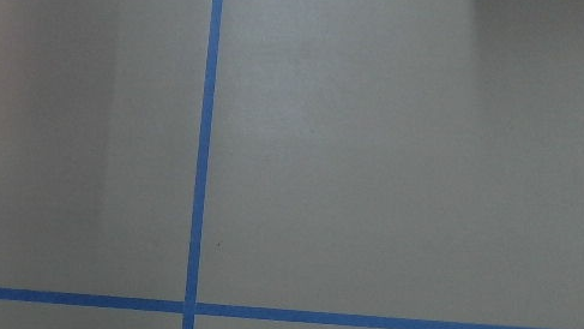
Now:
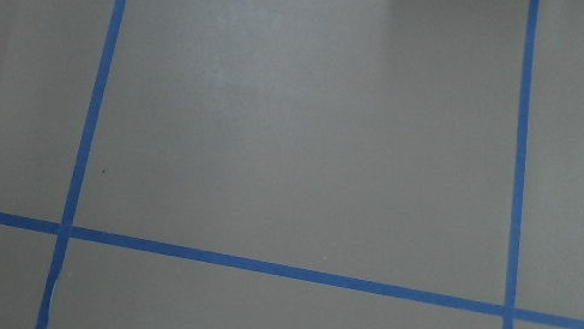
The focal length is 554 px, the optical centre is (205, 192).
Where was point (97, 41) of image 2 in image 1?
[194, 116]
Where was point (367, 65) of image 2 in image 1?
[461, 105]
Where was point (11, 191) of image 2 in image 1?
[133, 275]
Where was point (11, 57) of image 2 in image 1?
[114, 142]
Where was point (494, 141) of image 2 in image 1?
out of view
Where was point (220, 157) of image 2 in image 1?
[329, 217]
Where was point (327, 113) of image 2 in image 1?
[430, 159]
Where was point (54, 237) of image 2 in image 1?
[180, 315]
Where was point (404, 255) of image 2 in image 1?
[528, 294]
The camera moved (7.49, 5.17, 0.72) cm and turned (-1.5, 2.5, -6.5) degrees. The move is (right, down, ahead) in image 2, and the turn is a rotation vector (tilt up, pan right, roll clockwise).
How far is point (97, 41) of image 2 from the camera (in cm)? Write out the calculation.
In image 1: (194, 116)
Lens distortion: small
Corrected for the turn = (194, 116) rotated by (1.5, -2.5, 6.5) degrees = (179, 99)
Disparity in x = 179 - 97 = 82 px
Pixels from centre = 179 - 205 = -26 px
Depth = (focal length × move right - pixels from centre × move ahead) / disparity = (554 × 7.49 - (-26) × 0.72) / 82 = (4149.46 - (-18.72)) / 82 = 4168.18 / 82 = 50.8 cm
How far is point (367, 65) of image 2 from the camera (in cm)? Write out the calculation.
In image 1: (461, 105)
Lens distortion: small
Corrected for the turn = (461, 105) rotated by (1.5, -2.5, 6.5) degrees = (442, 120)
Disparity in x = 442 - 367 = 75 px
Pixels from centre = 442 - 205 = 237 px
Depth = (focal length × move right - pixels from centre × move ahead) / disparity = (554 × 7.49 - 237 × 0.72) / 75 = (4149.46 - 170.64) / 75 = 3978.82 / 75 = 53.1 cm
